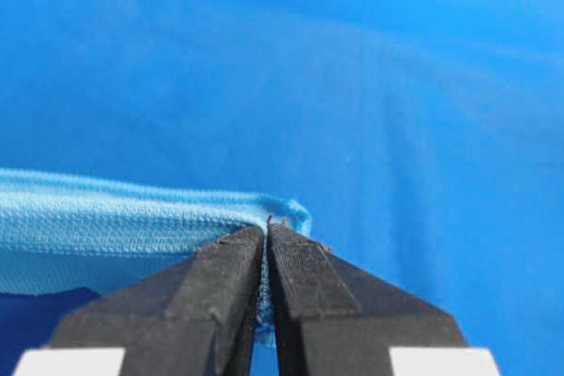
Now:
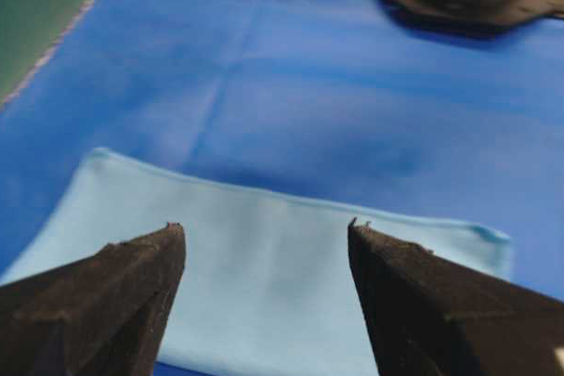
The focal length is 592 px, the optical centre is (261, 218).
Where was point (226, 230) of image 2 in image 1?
out of view
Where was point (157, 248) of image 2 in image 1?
on the gripper
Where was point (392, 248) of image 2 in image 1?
on the gripper
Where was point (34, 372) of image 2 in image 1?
on the gripper
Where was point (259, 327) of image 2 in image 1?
out of view
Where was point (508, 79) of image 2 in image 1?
out of view
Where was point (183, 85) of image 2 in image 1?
out of view
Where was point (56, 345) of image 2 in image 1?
on the gripper
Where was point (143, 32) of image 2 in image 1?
out of view
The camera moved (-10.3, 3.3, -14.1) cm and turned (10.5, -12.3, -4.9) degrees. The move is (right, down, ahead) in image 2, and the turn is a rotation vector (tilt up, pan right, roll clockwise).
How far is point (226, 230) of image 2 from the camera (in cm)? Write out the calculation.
Same point in image 1: out of view, so can't triangulate
Estimated depth ≈ 40.1 cm
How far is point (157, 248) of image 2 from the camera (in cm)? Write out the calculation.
Same point in image 1: it moves with the camera, so can't triangulate
Estimated depth ≈ 13.6 cm
